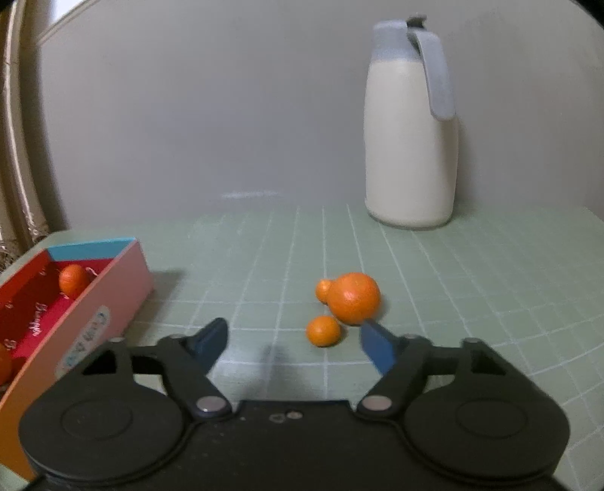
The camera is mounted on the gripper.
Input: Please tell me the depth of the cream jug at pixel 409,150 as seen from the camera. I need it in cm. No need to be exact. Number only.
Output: 29
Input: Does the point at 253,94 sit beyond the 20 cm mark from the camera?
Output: Yep
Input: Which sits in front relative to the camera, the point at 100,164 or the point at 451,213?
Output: point at 451,213
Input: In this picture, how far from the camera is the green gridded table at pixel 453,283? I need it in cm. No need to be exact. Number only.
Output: 23
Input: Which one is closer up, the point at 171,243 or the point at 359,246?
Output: point at 359,246
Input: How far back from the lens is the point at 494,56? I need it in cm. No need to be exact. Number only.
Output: 30
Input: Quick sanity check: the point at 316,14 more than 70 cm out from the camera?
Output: Nope
